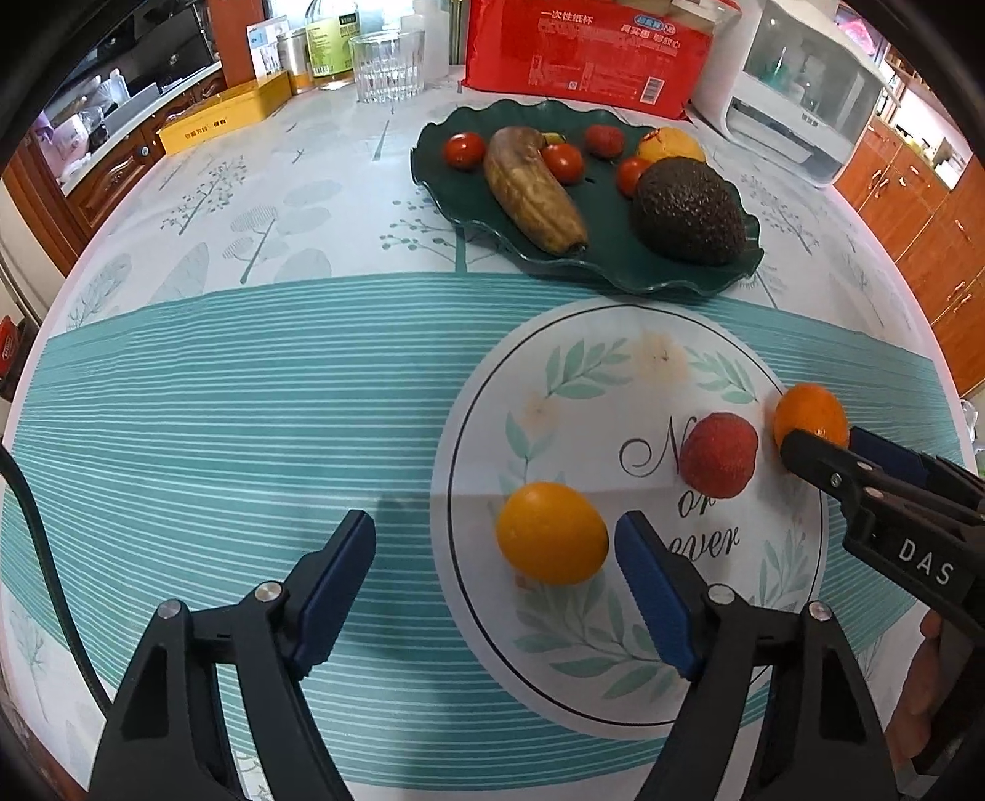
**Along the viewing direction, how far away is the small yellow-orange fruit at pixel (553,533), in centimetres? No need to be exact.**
11 cm.

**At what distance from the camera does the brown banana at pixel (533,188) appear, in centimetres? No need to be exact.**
16 cm.

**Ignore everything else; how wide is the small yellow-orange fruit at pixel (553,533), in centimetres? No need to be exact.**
3 cm.

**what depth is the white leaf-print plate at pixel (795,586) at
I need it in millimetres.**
124 mm.

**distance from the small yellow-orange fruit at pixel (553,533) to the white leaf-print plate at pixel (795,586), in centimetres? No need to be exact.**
14 cm.

